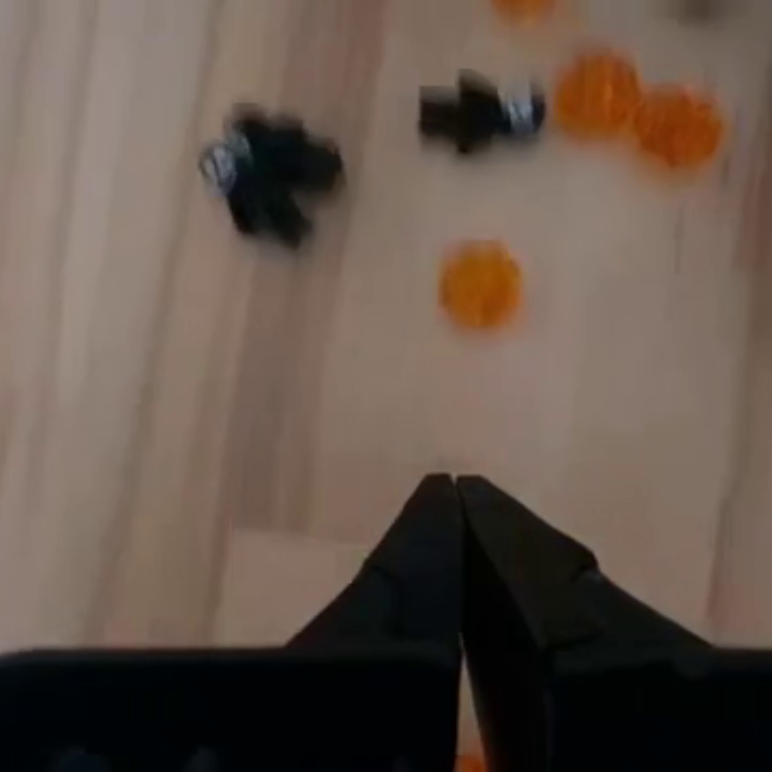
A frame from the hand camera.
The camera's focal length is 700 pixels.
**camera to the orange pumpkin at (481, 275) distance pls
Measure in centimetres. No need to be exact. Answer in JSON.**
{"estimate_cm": 20}

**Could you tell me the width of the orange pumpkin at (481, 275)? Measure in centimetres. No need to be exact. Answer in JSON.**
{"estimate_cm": 2}

